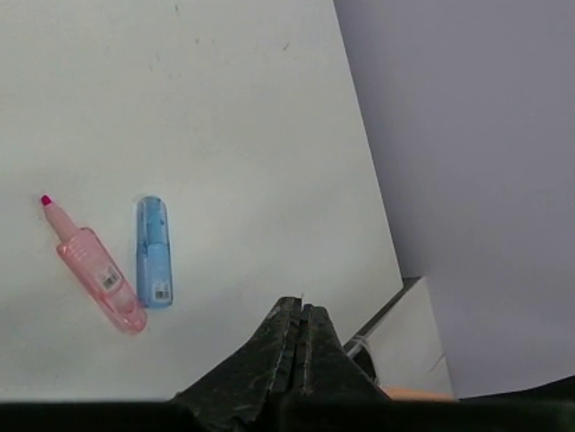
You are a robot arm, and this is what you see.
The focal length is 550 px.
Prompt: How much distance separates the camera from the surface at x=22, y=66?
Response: Roughly 36.8 cm

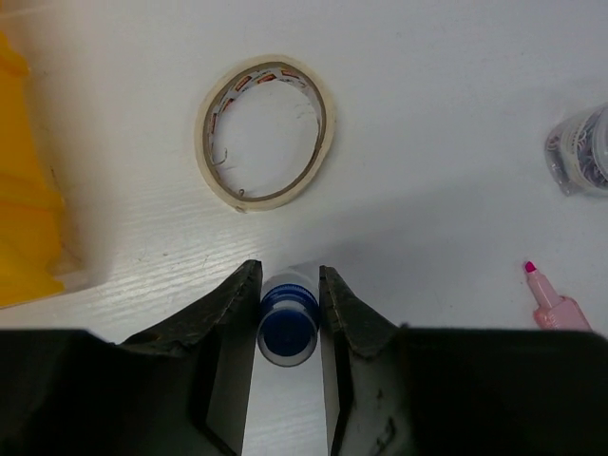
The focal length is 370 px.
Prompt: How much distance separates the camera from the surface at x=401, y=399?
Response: Roughly 3.5 cm

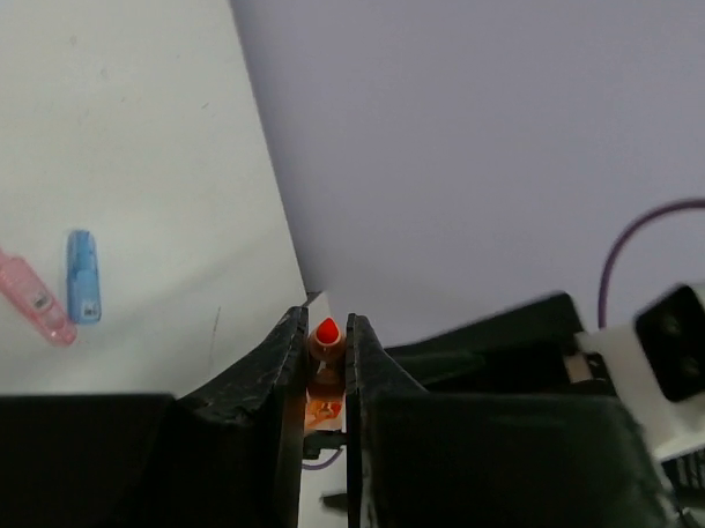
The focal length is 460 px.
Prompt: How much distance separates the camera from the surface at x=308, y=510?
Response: Roughly 72.9 cm

